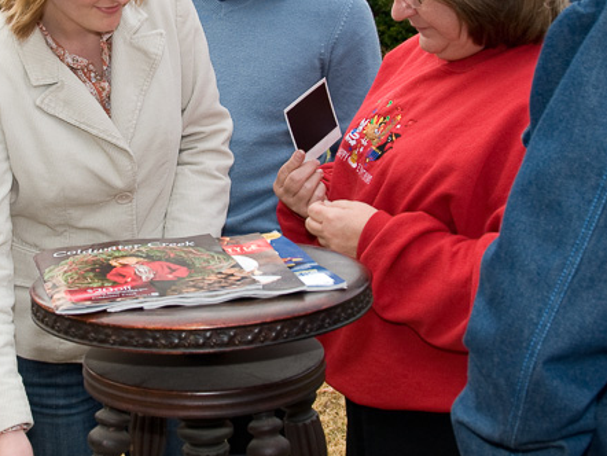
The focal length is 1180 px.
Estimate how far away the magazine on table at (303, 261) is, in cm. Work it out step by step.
Opposite edges: (261, 234), (337, 289)
Real size ≈ 14.8 cm
Size in pixels = √((337 - 261)² + (289 - 234)²) = 94 px
Distance from the camera = focal length × real size / size in pixels = 1180 × 14.8 / 94 = 185.8 cm
